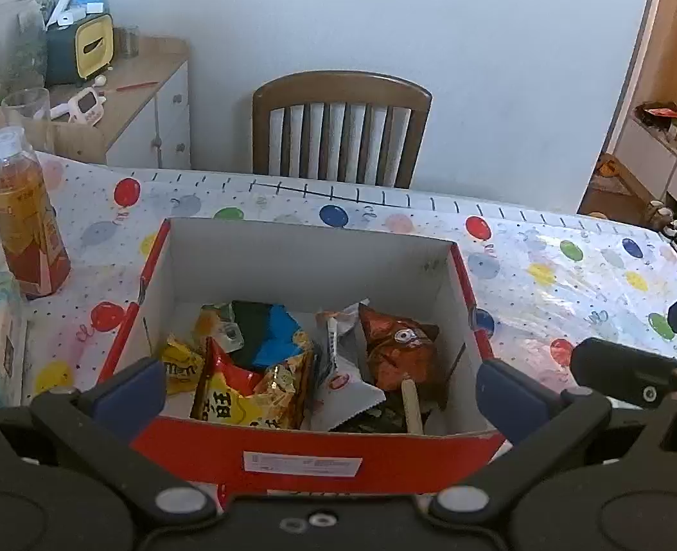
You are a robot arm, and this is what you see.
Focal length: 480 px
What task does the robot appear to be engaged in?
The robot appears to be handling packaged items in an open container on a table.
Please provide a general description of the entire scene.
An open red and white box containing several colourful packets rests on a table with a balloon-patterned covering. A wooden chair stands behind the table against a pale wall, and a cabinet with assorted items on top is at the upper left. Dark gripper parts are visible along the lower edge of the image.
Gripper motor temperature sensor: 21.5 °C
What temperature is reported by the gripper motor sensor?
21.5 °C
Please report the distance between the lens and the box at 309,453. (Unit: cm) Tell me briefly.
Estimated at 30 cm.
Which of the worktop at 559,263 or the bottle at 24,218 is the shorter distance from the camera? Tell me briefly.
the bottle
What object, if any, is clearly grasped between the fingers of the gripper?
Nothing is clearly grasped.
